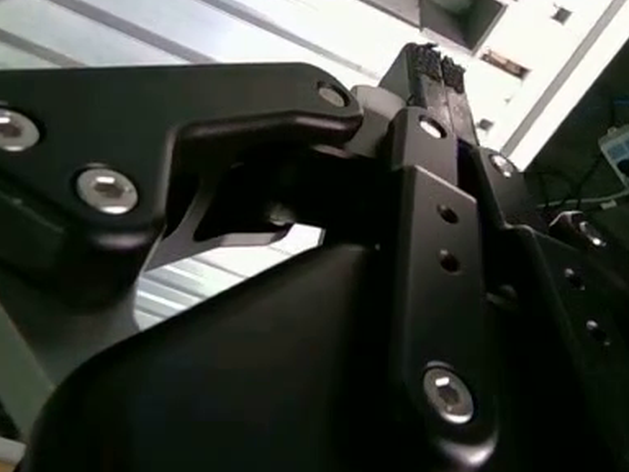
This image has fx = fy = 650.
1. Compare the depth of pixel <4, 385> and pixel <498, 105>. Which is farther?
I think pixel <498, 105>.
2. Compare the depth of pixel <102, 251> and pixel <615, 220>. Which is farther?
I think pixel <615, 220>.
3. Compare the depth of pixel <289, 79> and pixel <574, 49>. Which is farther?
I think pixel <574, 49>.
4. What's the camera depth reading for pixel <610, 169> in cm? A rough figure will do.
Around 133 centimeters.
